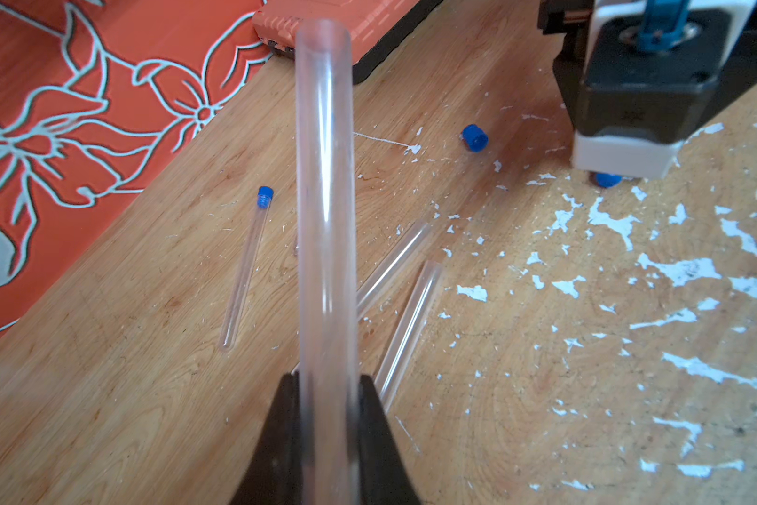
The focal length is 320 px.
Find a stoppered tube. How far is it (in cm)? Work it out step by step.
Location: (249, 257)
Edges: (224, 348), (267, 186)
Span in the image = sqrt((267 - 224)**2 + (348 - 186)**2) = 168 px
Physical span ~ 15.8 cm
Depth = focal length * physical span / span in the image = 320 * 15.8 / 168 = 30.1 cm
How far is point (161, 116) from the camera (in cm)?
51.3
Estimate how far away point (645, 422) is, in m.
0.153
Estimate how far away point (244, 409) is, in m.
0.246
